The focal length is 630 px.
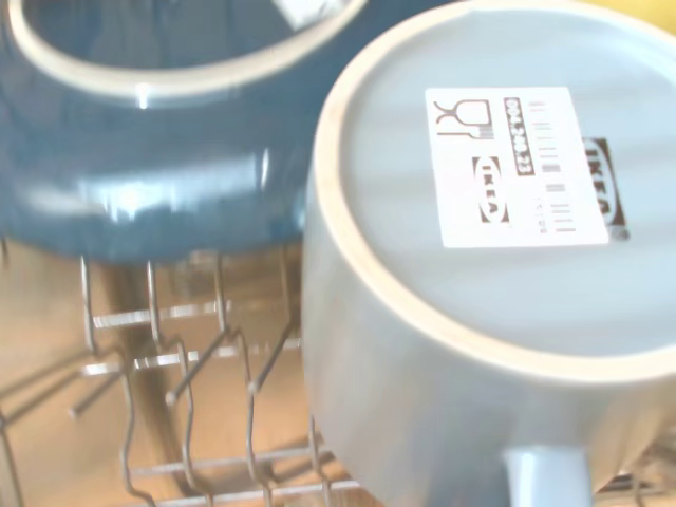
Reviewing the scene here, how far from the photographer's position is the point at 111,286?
381mm

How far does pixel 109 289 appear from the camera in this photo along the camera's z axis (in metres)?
0.38

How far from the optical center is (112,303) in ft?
1.25
